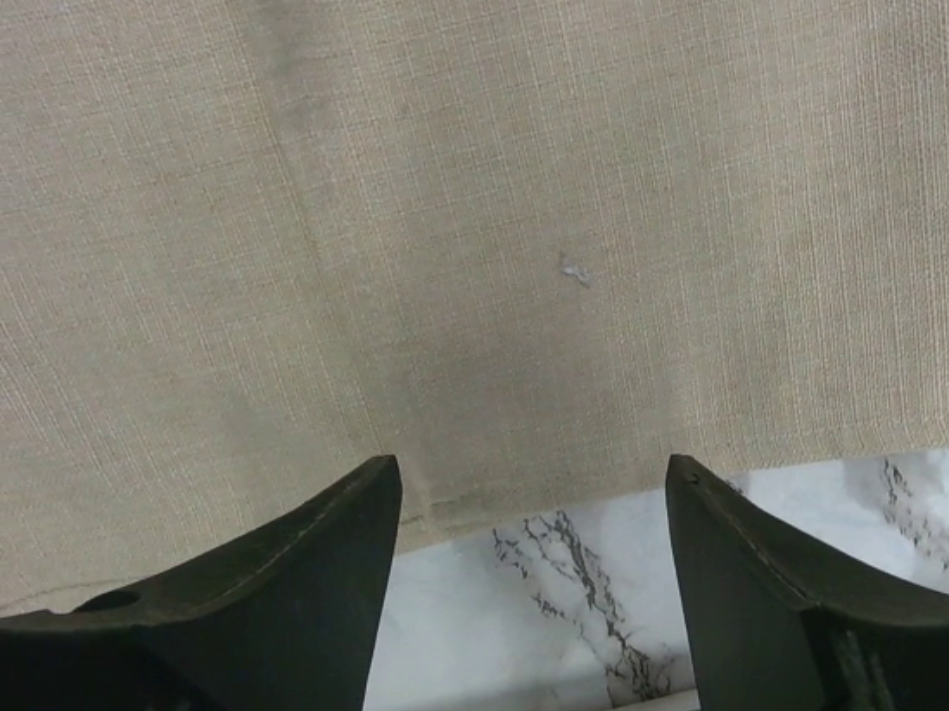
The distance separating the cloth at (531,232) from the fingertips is two inches.
